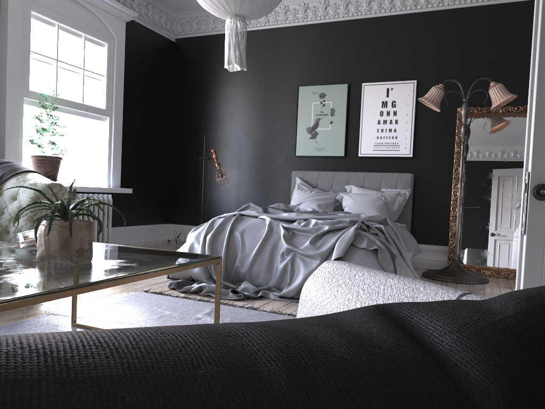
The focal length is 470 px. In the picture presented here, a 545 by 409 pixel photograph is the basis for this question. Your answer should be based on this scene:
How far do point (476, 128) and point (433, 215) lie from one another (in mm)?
1264

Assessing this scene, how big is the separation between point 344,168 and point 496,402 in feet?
22.2

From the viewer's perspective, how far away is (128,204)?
23.9 ft

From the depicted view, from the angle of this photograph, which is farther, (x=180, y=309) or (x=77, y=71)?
(x=77, y=71)

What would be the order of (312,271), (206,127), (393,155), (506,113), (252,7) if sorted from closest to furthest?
(252,7) → (312,271) → (506,113) → (393,155) → (206,127)

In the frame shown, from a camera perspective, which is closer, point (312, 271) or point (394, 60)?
point (312, 271)

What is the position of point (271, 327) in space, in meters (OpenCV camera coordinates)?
(0.00, 0.09, 0.36)

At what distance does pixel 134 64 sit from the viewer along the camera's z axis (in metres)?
7.23

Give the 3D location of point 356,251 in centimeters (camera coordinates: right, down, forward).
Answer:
(73, 33, 411)

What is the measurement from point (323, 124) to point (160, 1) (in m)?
3.30

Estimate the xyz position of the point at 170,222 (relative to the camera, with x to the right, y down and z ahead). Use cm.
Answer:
(-178, 15, 825)

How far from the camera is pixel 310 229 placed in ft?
14.3

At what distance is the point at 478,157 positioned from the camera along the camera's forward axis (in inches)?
243

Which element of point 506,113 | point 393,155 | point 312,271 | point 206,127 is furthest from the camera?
point 206,127

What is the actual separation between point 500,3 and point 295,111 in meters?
3.06

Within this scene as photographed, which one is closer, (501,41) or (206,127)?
(501,41)

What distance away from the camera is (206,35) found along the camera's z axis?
7880 mm

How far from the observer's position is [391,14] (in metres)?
6.65

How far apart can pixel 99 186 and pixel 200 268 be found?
318 cm

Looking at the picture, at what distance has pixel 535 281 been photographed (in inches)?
86.5

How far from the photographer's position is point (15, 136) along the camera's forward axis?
5.31m

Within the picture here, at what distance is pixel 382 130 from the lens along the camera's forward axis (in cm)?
669

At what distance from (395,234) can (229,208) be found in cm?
375
